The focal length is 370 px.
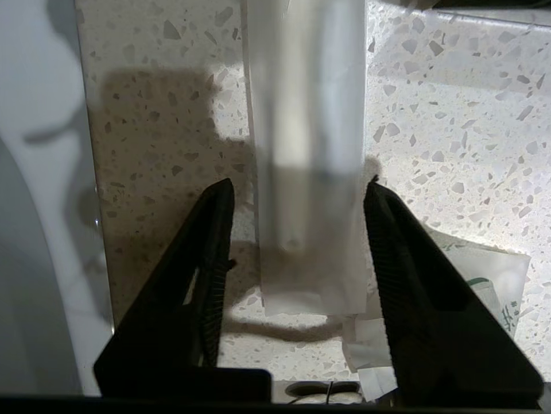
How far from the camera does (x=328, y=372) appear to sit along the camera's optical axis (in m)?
0.18

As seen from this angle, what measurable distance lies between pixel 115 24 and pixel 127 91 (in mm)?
19

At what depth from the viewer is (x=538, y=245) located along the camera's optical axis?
0.15 m

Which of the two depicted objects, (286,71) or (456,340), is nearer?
(456,340)

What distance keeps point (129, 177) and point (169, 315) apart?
67mm

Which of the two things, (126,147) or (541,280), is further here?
(541,280)

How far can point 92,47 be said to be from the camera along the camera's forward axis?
11.1cm

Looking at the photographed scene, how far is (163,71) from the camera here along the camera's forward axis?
11.5 centimetres

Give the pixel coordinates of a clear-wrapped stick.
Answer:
[306, 132]

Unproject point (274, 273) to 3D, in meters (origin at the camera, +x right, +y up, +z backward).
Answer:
(-0.001, -0.027, -0.151)

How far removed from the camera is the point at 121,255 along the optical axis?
5.65 inches

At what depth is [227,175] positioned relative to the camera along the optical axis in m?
0.13

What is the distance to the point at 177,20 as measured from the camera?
0.359ft

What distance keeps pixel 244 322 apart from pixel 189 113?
0.09m

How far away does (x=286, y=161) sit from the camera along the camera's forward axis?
0.13 meters

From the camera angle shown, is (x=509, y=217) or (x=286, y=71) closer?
(x=286, y=71)

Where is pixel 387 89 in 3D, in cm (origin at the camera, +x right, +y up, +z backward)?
(3.6, 3.8, -12.2)

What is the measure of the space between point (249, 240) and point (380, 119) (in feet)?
0.21
